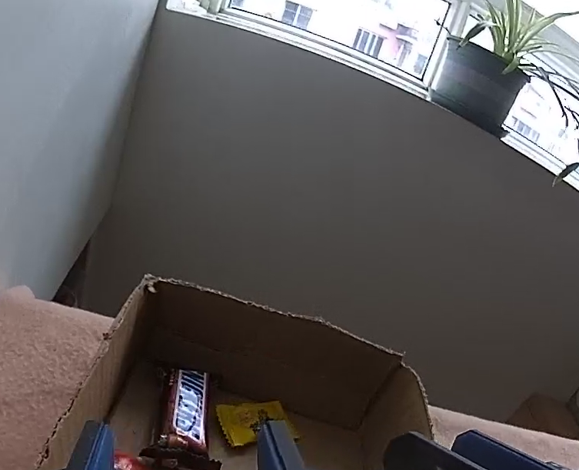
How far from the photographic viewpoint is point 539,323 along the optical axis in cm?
86.2

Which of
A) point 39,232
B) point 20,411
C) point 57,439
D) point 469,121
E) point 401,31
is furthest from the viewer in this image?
point 401,31

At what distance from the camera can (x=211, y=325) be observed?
0.260 meters

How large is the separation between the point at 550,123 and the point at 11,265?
1711 millimetres

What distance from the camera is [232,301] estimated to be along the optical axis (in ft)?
0.841

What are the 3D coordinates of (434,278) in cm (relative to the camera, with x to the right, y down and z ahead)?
(25.3, 6.8, 79.4)

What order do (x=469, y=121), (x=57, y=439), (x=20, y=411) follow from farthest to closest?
(x=469, y=121), (x=20, y=411), (x=57, y=439)

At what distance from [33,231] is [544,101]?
1650 mm

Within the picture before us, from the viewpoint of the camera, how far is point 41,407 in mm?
211

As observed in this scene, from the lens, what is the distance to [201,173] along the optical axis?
2.248 feet

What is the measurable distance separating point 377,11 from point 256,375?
1343 mm

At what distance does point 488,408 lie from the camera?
0.960 meters

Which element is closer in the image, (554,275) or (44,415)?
(44,415)

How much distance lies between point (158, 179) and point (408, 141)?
37.9 cm

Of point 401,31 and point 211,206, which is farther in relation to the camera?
point 401,31

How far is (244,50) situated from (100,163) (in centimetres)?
25.1

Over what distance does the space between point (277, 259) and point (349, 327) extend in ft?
0.611

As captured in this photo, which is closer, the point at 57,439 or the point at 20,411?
the point at 57,439

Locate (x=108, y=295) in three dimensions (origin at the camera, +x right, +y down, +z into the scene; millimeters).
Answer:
(-309, 101, 760)

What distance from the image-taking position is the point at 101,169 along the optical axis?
0.553 meters

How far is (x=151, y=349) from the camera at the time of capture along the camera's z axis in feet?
0.861

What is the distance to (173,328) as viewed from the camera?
0.259 m

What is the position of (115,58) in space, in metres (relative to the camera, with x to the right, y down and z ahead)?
(-0.175, -0.196, 0.460)
